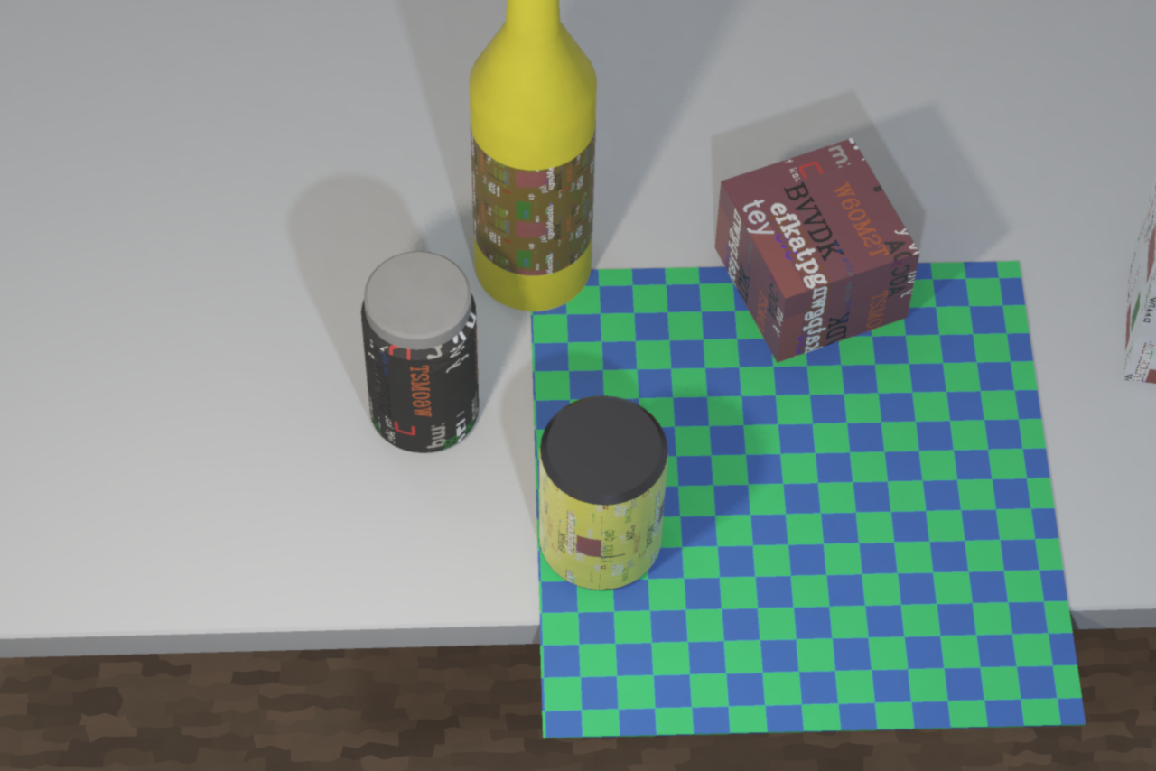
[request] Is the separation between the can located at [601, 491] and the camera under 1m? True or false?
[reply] false
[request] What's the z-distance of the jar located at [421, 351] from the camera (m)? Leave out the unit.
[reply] 1.66
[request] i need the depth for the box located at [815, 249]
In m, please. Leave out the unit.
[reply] 1.75
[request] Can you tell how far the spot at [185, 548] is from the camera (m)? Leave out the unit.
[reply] 1.72
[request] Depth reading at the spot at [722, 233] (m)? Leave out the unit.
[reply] 1.82
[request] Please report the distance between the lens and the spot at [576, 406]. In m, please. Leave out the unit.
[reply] 1.65
